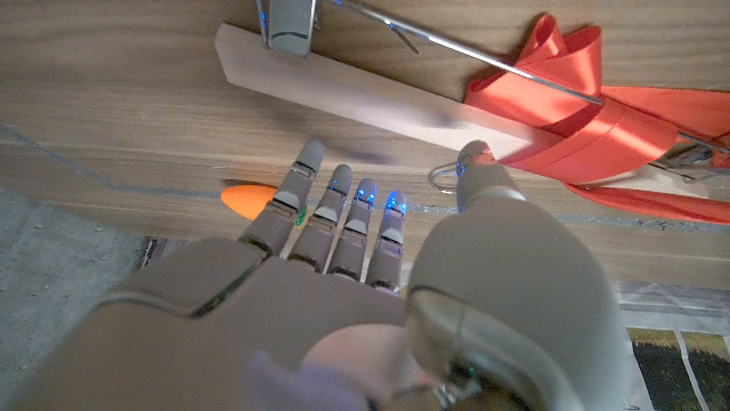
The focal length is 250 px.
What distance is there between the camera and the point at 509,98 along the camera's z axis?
0.139 meters

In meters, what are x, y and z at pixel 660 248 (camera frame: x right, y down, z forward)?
(0.386, 0.041, 0.336)

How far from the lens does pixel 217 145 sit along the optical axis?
229mm

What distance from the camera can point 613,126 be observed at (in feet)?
0.433

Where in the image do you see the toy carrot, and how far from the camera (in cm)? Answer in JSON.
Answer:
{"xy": [249, 202], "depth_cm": 27.5}

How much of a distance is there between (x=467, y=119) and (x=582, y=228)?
0.270m

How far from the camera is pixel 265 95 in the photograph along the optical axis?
170 mm

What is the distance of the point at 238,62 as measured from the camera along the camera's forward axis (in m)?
0.135

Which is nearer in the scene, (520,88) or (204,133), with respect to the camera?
(520,88)

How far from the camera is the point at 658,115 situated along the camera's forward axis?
138 millimetres

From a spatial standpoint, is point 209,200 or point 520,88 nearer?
point 520,88

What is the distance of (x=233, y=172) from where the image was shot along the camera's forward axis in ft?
0.889

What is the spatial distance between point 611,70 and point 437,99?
88 mm

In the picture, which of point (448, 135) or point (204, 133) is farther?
point (204, 133)

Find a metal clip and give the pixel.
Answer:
(289,23)

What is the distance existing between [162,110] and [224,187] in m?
0.124

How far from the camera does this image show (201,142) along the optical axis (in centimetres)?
22.6

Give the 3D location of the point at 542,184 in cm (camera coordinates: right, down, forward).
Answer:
(15.8, -2.5, 23.1)

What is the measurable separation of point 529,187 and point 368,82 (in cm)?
18.5
